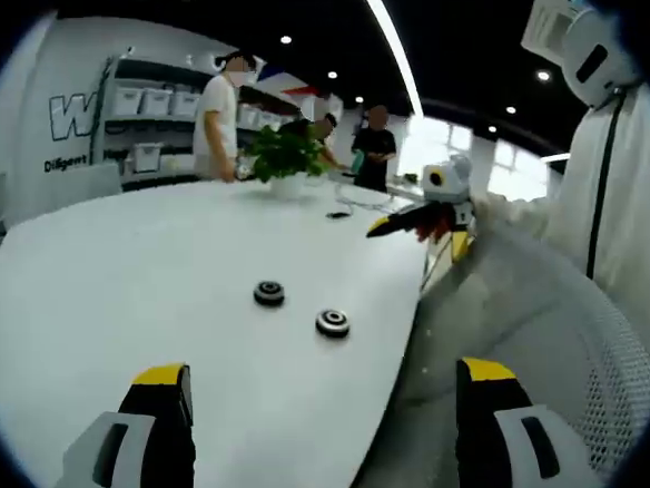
depth of the surface at <401, 329>
In centimeters, please. A rough figure will do. Answer in JSON.
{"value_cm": 31}
depth of the surface at <173, 343>
In centimeters, please. A rough figure will do. Answer in JSON.
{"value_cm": 20}
depth of the surface at <460, 177>
In centimeters, please. A rough figure will do. Answer in JSON.
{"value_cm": 35}
depth of the surface at <242, 418>
In centimeters, please. A rough figure will do. Answer in JSON.
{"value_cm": 15}
